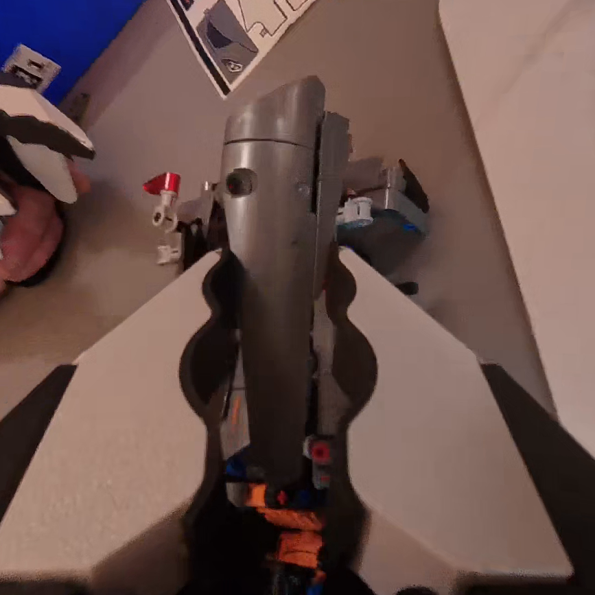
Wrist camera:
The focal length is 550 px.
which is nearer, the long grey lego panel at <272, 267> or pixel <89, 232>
The long grey lego panel at <272, 267>.
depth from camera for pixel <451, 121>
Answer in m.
Approx. 0.225 m.
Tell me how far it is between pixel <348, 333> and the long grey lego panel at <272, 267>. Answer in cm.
Approx. 4.2 cm.
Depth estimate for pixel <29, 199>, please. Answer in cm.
Approx. 32.0 cm.
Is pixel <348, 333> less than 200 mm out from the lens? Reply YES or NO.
YES.
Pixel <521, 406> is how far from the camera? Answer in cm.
Approx. 8.7 cm.
